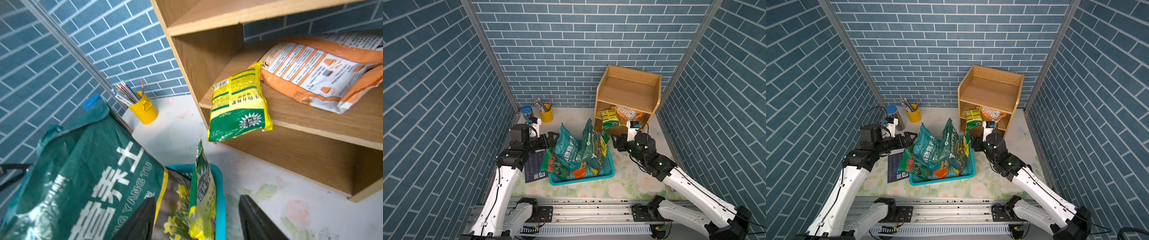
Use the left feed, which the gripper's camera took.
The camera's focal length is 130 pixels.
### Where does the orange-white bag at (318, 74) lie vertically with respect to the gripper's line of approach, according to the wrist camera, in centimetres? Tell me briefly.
Should be 5.8 centimeters up.

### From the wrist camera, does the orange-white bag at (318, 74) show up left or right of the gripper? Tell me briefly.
Going by the photo, right.

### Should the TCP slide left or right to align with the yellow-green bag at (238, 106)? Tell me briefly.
The answer is right.

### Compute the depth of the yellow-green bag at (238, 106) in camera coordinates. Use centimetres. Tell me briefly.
Maybe 23.7 centimeters.

